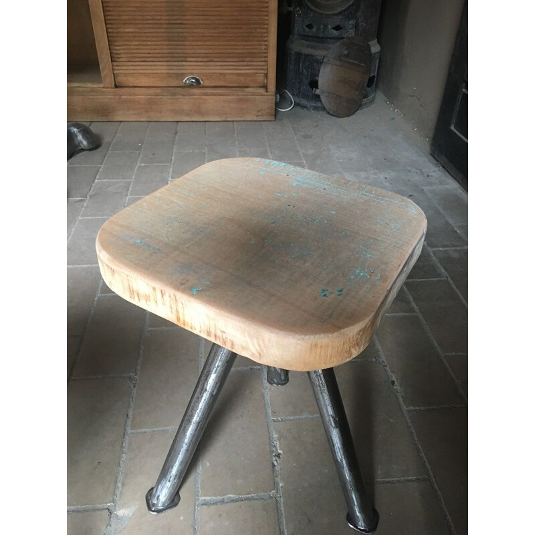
Let me know the depth of the cabinet base panel.
~2.81 meters.
how big is the round wooden barrel lid lengthwise
~0.34 meters.
